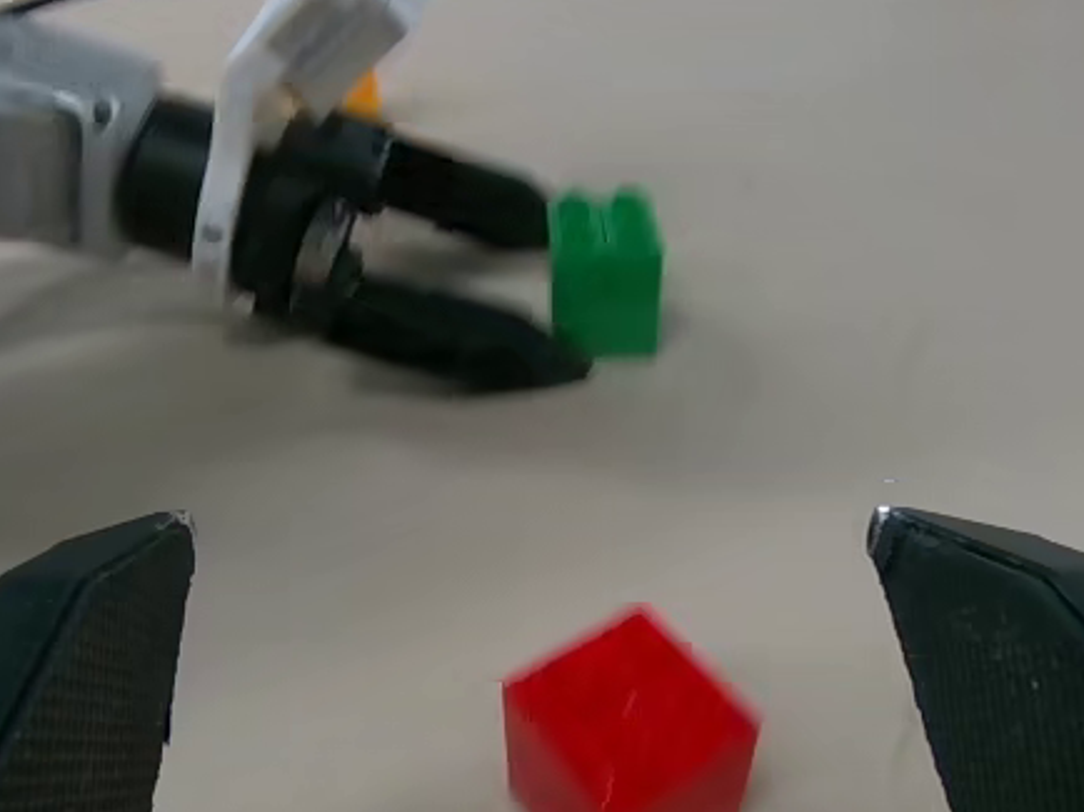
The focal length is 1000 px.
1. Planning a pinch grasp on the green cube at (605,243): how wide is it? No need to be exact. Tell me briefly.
About 3 centimeters, judging by the image.
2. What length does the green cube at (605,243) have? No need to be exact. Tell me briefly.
4 centimeters end to end.
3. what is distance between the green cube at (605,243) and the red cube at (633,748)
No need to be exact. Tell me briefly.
Roughly 15 centimeters.
